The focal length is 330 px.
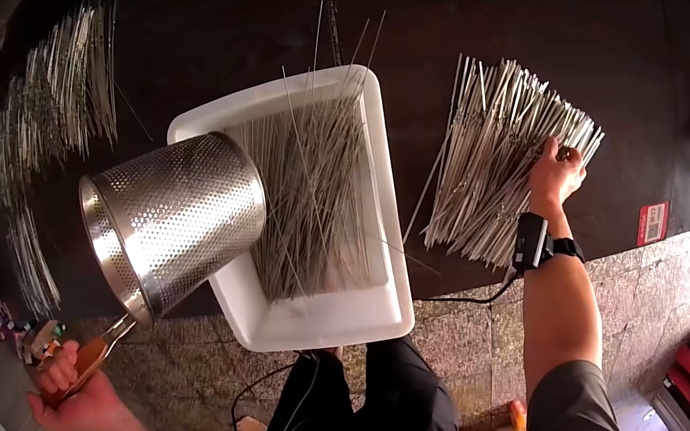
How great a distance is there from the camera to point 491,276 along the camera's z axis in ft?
1.869

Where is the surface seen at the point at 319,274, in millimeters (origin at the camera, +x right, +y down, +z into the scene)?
(-48, 108, 594)

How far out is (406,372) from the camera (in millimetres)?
577

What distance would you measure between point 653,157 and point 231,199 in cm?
76.2

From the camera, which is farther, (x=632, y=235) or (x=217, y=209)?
(x=632, y=235)

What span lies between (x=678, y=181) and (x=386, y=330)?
0.746m

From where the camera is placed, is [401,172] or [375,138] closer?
[375,138]

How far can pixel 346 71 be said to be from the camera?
373 millimetres

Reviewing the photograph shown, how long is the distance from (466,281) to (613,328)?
1.275 meters

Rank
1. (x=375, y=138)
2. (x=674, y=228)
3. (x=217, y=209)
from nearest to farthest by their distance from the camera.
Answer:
(x=217, y=209)
(x=375, y=138)
(x=674, y=228)

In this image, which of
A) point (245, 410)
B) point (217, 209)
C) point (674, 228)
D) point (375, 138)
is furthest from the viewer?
point (245, 410)

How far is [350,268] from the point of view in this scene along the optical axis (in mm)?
593

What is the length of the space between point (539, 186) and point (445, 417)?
16.74 inches

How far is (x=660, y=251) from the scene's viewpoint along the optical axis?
94.2 cm

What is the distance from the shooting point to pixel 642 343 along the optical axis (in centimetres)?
112.6

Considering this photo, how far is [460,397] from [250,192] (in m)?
1.463

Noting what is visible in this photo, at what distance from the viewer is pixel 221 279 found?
49.5 centimetres

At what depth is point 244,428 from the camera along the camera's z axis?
4.674 feet

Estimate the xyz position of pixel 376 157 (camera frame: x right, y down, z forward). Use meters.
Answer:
(0.039, -0.074, 0.412)

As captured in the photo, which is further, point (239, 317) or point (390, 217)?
point (239, 317)

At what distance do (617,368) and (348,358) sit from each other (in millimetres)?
1525

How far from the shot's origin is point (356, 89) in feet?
1.281

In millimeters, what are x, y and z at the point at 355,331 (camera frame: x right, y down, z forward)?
(12, 189, 513)
